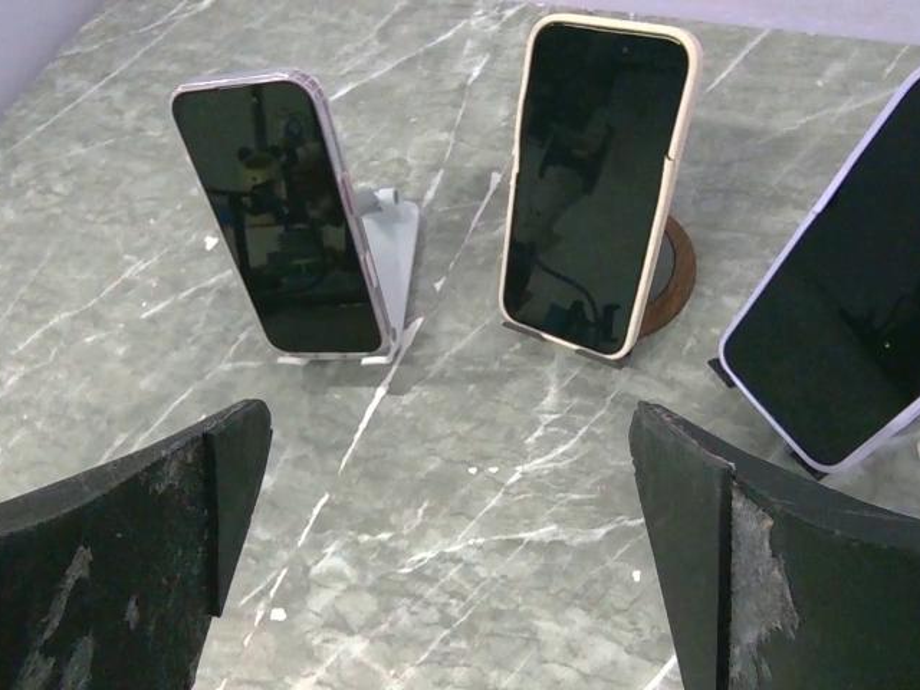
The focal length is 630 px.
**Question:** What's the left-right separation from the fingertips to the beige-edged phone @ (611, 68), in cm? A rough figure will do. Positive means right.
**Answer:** 6

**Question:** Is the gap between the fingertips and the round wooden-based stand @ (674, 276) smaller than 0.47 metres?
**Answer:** Yes.

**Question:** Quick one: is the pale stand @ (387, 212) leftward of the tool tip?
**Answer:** Yes.

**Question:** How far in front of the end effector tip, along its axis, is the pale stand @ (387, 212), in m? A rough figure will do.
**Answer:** 0.23

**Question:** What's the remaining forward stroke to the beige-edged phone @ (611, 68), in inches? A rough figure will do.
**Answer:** 7

